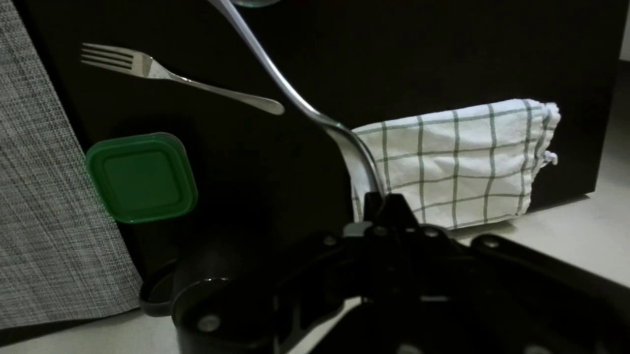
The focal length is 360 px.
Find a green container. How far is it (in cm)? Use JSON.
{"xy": [139, 166], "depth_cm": 34.1}
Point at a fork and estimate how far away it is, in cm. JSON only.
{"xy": [119, 59], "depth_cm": 32.4}
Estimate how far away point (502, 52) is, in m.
0.372
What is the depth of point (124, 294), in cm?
43.6
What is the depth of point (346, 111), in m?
0.379
